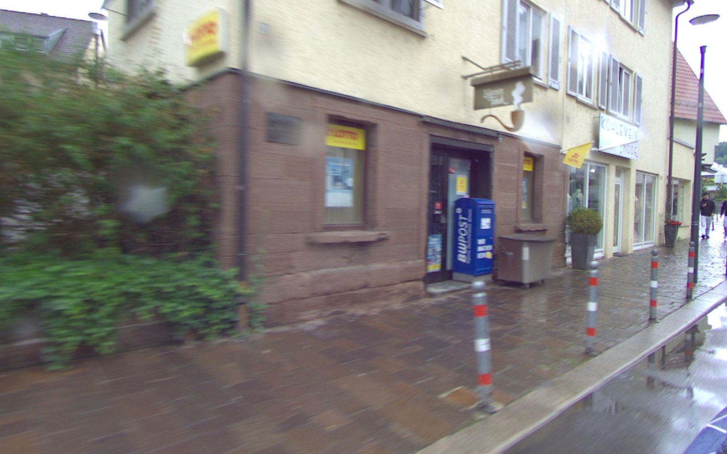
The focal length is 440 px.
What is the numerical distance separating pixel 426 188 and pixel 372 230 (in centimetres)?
226

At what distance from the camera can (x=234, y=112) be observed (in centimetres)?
439

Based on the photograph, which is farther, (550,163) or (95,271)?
(550,163)

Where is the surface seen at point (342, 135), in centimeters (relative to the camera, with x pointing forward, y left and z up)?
(567, 27, 113)

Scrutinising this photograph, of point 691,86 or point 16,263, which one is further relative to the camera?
point 691,86

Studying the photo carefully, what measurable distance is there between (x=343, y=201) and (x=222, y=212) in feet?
5.73

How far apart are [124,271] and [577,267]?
8.79m

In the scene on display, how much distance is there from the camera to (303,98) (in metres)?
4.98

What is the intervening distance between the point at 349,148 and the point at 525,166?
15.2ft

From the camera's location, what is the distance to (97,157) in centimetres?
390

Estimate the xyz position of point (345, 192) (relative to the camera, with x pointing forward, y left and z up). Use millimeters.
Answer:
(5795, 230, 437)

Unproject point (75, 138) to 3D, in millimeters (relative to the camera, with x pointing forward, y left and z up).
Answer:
(4080, 2656, 785)

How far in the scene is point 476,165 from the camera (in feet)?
26.0

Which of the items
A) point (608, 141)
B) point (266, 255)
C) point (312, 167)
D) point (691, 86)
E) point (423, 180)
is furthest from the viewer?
point (691, 86)

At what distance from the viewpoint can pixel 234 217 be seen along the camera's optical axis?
4.48 meters

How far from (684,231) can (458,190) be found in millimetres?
14188

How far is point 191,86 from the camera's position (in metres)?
4.95

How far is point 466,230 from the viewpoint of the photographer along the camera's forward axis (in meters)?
7.36

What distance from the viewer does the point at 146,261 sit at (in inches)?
159

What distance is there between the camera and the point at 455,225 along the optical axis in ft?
24.7

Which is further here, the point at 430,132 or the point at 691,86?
the point at 691,86

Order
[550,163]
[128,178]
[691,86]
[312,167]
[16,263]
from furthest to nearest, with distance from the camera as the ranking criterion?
[691,86], [550,163], [312,167], [128,178], [16,263]

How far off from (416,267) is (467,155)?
2476mm
